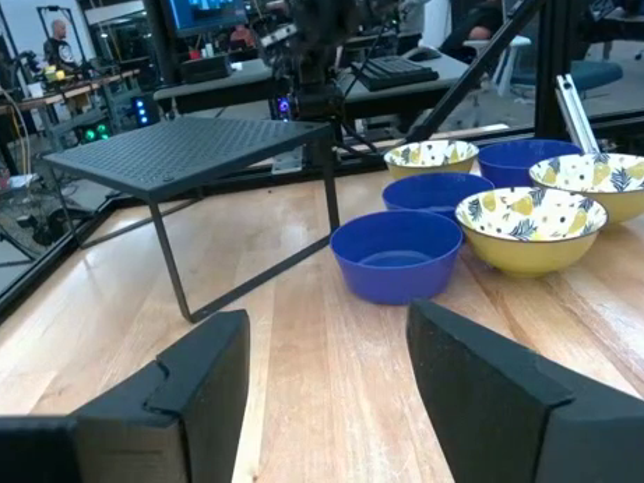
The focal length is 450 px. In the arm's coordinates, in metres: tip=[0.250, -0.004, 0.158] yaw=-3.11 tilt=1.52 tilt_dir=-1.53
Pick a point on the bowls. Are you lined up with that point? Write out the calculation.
Bowls: at (397, 254)
Where the gripper would land if lowered straight down: below the image
Offset right in the image ≈ 0.085 m
Offset up in the image ≈ 0.329 m
Image right, in the arm's axes = (cos(yaw), sin(yaw)) = (cos(-3.11), sin(-3.11)) = (-1.000, -0.032)
Image up, in the arm's axes = (-sin(yaw), cos(yaw)) = (0.032, -1.000)
Move = offset right × image right + offset up × image up = 0.085 × (-1.000, -0.032) + 0.329 × (0.032, -1.000) = (-0.074, -0.332) m
New position = tip + move = (0.250, -0.004) + (-0.074, -0.332) = (0.176, -0.336) m
Length of the move = √((-0.074)² + (-0.332)²) = 0.340 m
Lined up (within 0.02 m)? 0.340 ≥ 0.02, so no
